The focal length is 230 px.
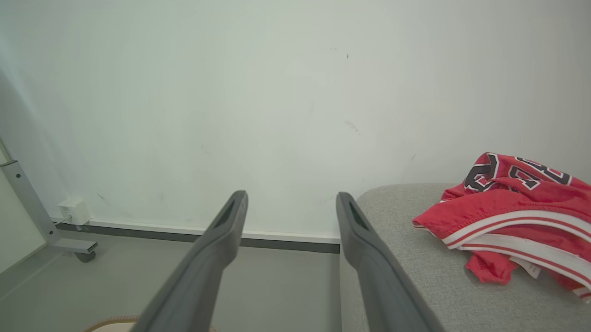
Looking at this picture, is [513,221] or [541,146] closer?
[513,221]

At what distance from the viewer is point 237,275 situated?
0.712 m

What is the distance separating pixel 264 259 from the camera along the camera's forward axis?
0.762 metres

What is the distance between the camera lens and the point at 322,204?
69.4cm

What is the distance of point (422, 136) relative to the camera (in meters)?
0.557

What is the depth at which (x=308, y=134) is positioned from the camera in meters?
0.602

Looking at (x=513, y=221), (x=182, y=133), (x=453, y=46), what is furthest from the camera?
(x=182, y=133)

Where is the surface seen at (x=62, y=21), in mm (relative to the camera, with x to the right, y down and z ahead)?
(-625, -440, 562)

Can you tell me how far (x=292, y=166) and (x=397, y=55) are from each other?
37.2 cm

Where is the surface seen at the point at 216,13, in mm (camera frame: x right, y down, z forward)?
(-178, -395, 508)

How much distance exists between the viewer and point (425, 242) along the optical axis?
31.1 centimetres

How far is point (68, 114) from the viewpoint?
68.7 cm

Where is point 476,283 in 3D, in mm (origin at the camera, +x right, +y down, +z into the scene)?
(205, 112, 240)

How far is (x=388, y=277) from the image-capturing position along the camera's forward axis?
6.5cm

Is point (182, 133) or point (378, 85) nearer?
point (378, 85)

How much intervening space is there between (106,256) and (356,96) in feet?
3.270

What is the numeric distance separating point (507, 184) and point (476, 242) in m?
0.083

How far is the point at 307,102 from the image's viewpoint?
0.565 metres

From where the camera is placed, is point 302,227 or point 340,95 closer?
point 340,95

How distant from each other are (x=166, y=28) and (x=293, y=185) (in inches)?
20.33

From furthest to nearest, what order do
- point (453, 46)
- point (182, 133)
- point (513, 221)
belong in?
1. point (182, 133)
2. point (453, 46)
3. point (513, 221)

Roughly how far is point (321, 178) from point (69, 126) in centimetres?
83.6

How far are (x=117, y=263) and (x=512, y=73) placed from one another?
1.257 meters
